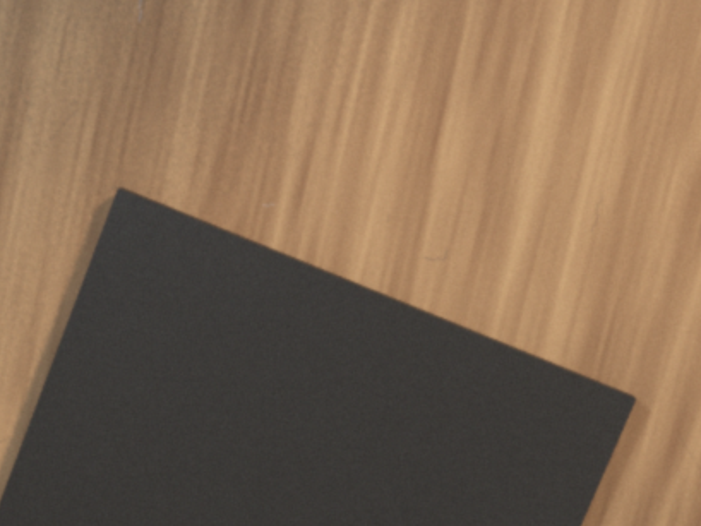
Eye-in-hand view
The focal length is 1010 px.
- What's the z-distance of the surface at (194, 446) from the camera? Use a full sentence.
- Seen from the camera, the surface at (194, 446) lies at a depth of 19.4 cm.
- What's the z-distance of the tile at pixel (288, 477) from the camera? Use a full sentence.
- Seen from the camera, the tile at pixel (288, 477) lies at a depth of 19.2 cm.
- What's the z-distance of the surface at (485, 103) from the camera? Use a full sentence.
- Seen from the camera, the surface at (485, 103) lies at a depth of 18.7 cm.
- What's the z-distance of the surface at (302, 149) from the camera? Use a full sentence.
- Seen from the camera, the surface at (302, 149) lies at a depth of 19.1 cm.
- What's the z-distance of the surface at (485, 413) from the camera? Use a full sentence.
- Seen from the camera, the surface at (485, 413) lies at a depth of 18.8 cm.
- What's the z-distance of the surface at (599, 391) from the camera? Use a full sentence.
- Seen from the camera, the surface at (599, 391) lies at a depth of 18.5 cm.
